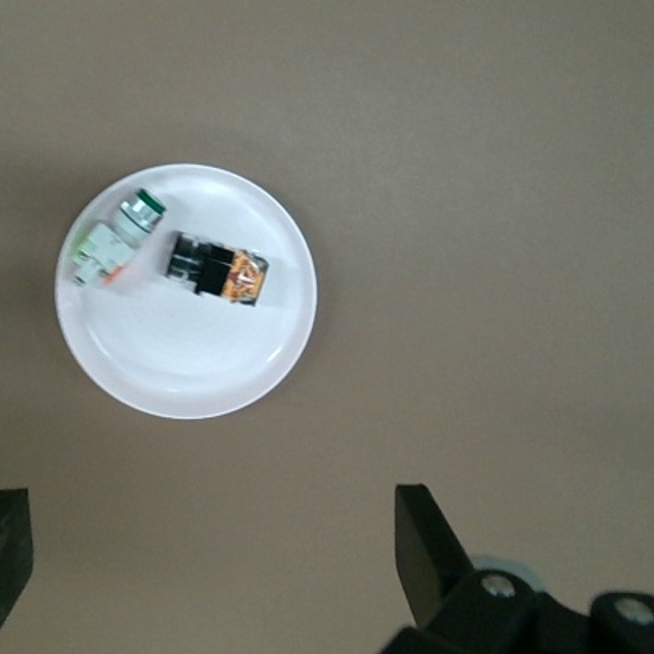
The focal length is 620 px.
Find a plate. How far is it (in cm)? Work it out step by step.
Position in the image: (179, 354)
Endpoints: (56, 291), (315, 291)
Apparent size = 315 - 56 = 259 px
Actual size ≈ 18.6 cm
Depth = focal length * actual size / apparent size = 620 * 18.6 / 259 = 44.5 cm
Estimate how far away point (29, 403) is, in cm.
46.9
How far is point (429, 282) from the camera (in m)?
0.462
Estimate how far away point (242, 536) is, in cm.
49.0
